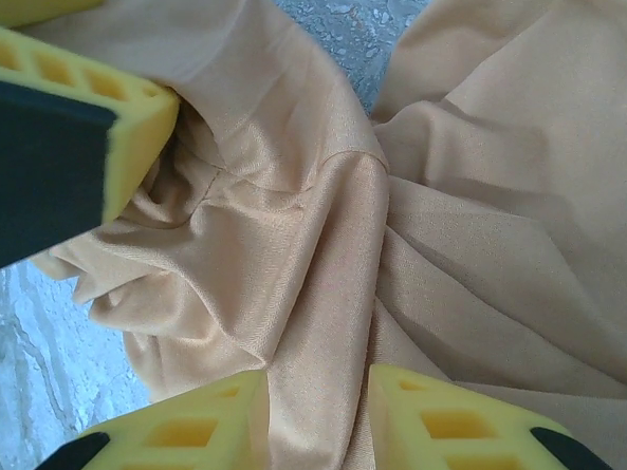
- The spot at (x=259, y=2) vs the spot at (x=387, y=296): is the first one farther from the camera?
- Yep
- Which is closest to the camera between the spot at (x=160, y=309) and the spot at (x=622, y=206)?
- The spot at (x=622, y=206)
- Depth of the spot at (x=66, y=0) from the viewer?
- Approx. 144 mm
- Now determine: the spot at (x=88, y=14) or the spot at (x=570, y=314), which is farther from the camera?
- The spot at (x=88, y=14)
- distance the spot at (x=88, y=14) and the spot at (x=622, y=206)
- Approx. 193 mm
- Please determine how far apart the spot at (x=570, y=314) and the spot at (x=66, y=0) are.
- Approx. 196 mm
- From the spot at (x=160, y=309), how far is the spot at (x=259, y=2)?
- Approx. 119 mm
